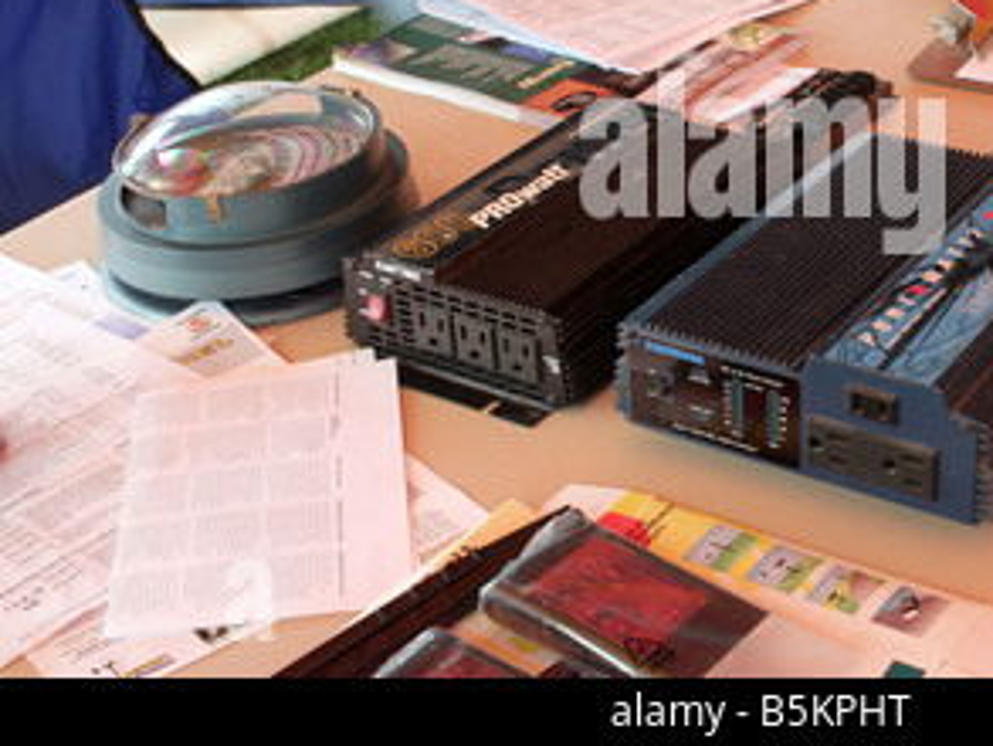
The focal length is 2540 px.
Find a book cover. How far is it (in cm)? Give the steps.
Position in the image: (554, 72)
Opposite edges: (333, 62), (801, 45)
Span in the image = √((801 - 333)² + (62 - 45)²) = 468 px
True span ≈ 35.0 cm
Depth = focal length × true span / span in the image = 2540 × 35.0 / 468 = 190.0 cm
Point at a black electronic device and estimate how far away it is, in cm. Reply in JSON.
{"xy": [923, 330], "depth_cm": 146.4}
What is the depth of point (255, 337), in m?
1.630
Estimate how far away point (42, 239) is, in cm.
173.6
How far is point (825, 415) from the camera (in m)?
1.464
